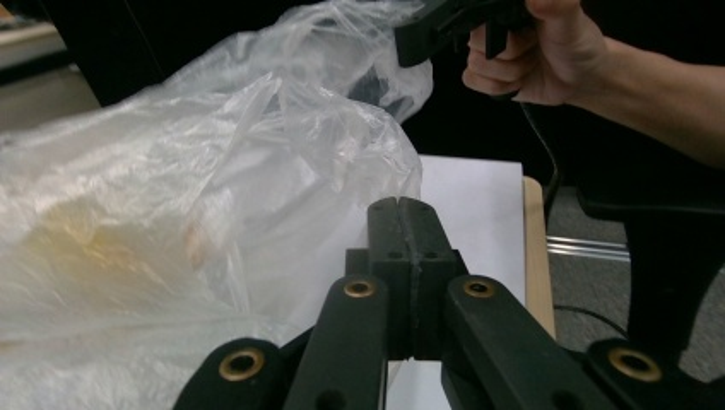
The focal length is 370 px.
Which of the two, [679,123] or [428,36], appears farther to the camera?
[679,123]

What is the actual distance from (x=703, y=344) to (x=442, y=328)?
1416mm

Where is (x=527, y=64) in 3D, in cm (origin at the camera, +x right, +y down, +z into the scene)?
(11.8, -10.1, 26.4)

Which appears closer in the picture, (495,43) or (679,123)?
(495,43)

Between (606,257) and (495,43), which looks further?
(606,257)

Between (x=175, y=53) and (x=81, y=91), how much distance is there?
15.21 inches

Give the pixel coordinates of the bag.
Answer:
[214, 187]

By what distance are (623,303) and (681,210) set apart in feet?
3.40

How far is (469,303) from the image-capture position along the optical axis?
69mm

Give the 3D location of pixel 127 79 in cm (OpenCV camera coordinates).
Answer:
(-82.6, -44.3, 129.2)

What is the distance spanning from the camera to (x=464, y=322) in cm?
6.5

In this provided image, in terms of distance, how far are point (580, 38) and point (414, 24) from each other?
4.82 inches

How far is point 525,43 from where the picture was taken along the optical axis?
0.817 ft

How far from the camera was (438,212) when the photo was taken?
452mm

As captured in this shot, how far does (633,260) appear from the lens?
43.6 cm

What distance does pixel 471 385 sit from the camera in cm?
6.8

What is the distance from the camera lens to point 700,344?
3.460 feet

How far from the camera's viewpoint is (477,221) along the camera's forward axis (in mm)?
434
